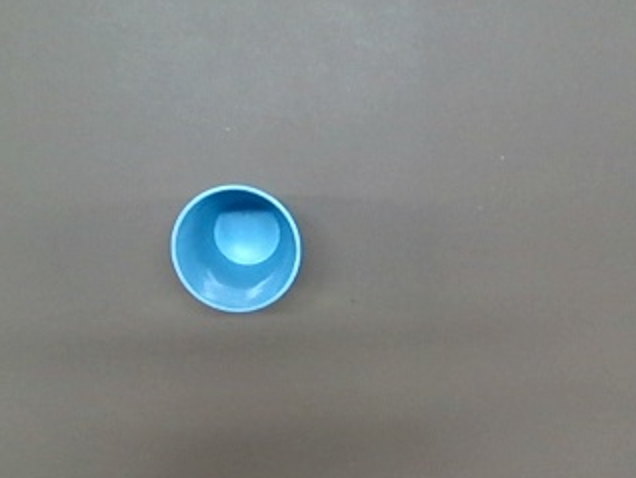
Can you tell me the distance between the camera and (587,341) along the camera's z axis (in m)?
0.604

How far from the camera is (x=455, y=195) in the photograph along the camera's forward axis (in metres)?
0.587

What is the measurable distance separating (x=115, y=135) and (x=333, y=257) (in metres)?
0.180

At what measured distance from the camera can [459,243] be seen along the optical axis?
0.592 m

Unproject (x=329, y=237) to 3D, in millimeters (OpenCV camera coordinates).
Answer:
(9, 0, 589)

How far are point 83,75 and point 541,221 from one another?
350 mm

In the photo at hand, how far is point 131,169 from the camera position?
1.901 ft

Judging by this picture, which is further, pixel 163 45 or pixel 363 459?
pixel 363 459

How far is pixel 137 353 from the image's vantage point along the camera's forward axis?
59.6 centimetres

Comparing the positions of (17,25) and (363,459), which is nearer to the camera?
(17,25)

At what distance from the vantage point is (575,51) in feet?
1.890

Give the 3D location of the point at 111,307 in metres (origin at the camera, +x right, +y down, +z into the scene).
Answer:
(-0.156, 0.052, 0.591)

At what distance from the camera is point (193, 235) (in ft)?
1.772

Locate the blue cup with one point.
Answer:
(239,249)

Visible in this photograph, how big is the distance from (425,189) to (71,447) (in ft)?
1.116

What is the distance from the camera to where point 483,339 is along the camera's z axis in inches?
23.69

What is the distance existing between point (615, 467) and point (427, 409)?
169 mm
